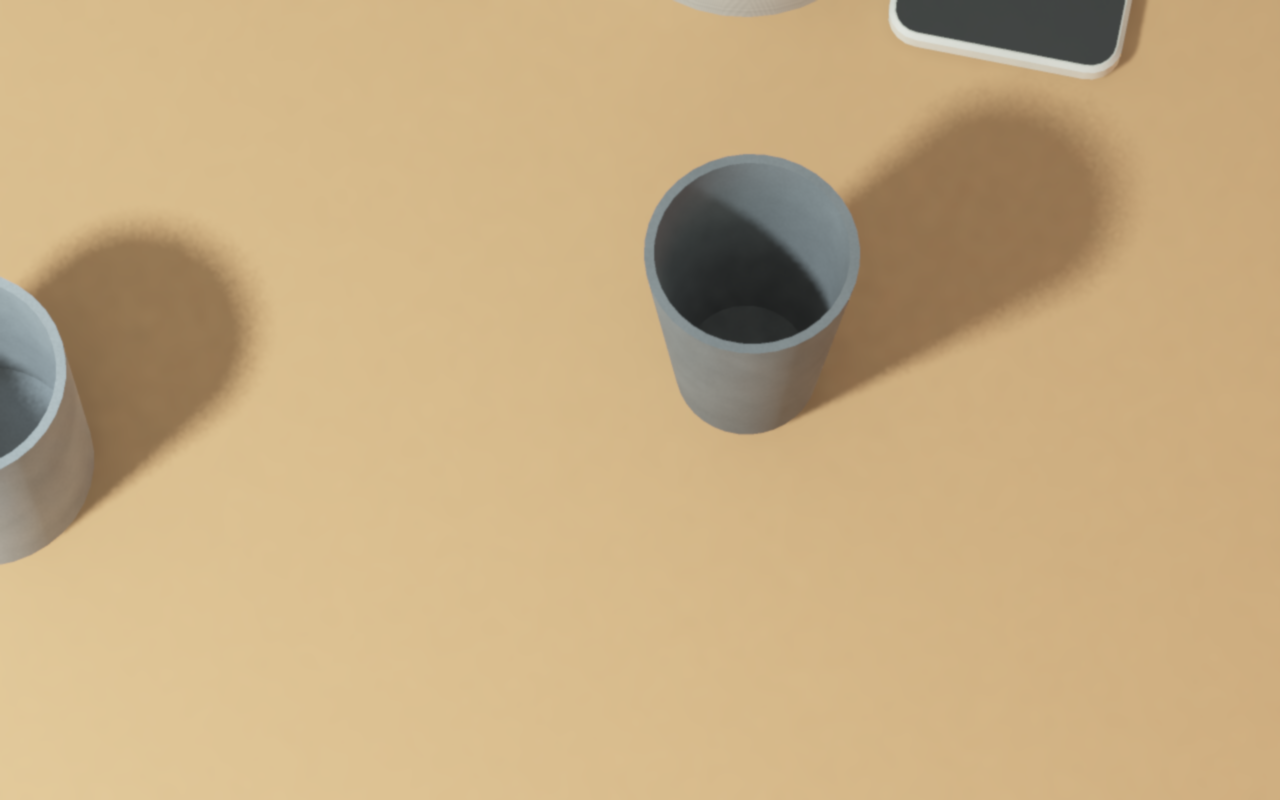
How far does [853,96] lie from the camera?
158.6 centimetres

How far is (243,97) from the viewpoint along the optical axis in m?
1.587

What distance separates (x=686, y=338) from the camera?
1.460m

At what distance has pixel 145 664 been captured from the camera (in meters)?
1.517

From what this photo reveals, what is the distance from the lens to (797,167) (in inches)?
57.99

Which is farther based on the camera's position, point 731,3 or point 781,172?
point 731,3

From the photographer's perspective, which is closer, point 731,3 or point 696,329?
point 696,329

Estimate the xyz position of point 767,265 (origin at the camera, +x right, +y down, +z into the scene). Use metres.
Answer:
(0.040, -0.042, 1.530)

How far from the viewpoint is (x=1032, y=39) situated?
158.4cm

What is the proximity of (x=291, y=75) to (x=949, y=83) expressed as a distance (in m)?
0.216

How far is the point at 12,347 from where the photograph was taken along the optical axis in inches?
60.14

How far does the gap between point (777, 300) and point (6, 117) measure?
0.261 metres

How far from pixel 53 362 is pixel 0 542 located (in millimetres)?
59

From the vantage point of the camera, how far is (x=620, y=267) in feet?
5.133

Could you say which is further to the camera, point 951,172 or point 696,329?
point 951,172

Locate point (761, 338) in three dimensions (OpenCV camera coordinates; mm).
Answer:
(39, -20, 1551)

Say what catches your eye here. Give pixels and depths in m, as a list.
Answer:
- cup [750, 286]: 1.544 m

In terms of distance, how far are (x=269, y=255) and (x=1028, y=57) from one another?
25.6 centimetres
